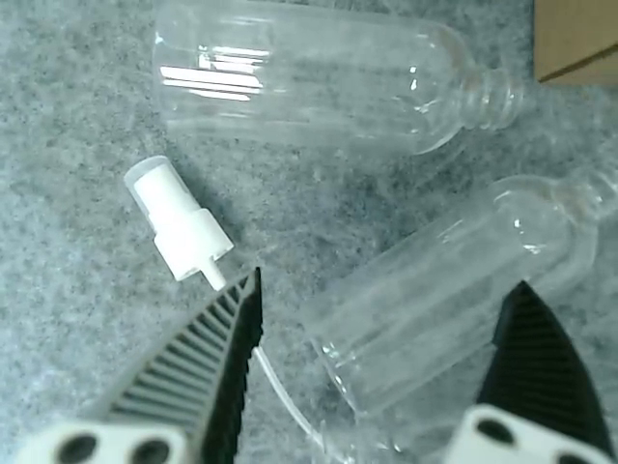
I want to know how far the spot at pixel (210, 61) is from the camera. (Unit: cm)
16.3 cm
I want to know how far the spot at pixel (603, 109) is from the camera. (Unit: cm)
15.3 cm
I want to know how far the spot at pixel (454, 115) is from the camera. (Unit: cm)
15.7 cm
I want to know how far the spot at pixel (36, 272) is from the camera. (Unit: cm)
17.3 cm
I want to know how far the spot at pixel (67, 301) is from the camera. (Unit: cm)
17.4 cm
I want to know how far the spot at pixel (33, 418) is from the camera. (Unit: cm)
17.6 cm
